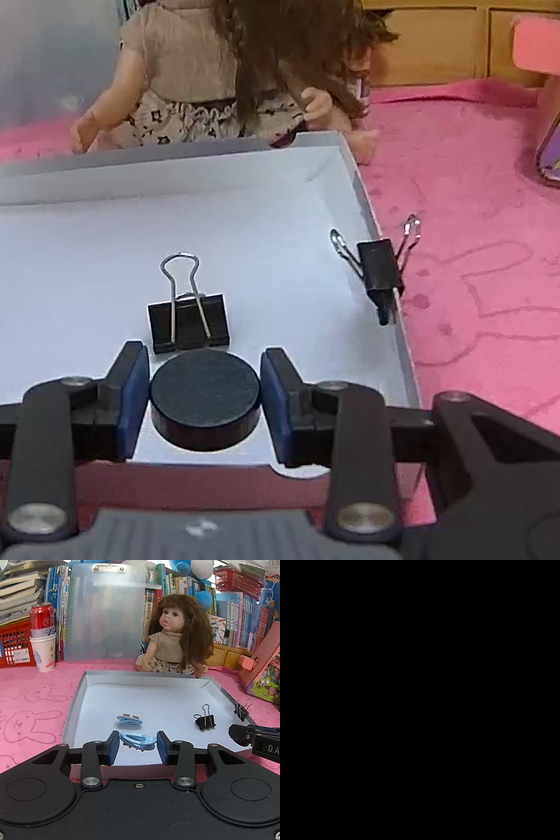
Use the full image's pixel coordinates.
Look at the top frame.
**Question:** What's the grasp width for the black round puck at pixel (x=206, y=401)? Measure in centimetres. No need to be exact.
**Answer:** Roughly 2 centimetres.

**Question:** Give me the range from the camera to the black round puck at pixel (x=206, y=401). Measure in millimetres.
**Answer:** Around 116 millimetres.

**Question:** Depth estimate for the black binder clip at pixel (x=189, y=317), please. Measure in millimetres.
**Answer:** It's roughly 240 millimetres from the lens.

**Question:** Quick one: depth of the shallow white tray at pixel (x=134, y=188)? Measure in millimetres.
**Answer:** 361 millimetres.

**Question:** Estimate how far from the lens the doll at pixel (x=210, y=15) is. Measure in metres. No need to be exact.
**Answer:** I'd estimate 0.37 metres.

